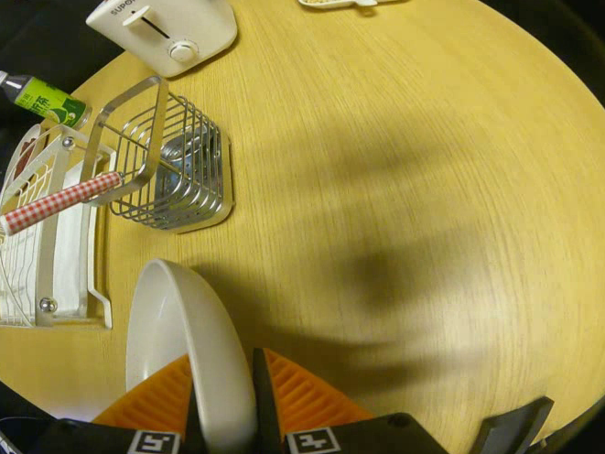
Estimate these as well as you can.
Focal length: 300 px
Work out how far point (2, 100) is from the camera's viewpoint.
399 millimeters.
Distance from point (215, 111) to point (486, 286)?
293 millimeters.
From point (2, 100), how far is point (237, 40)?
685 millimeters.
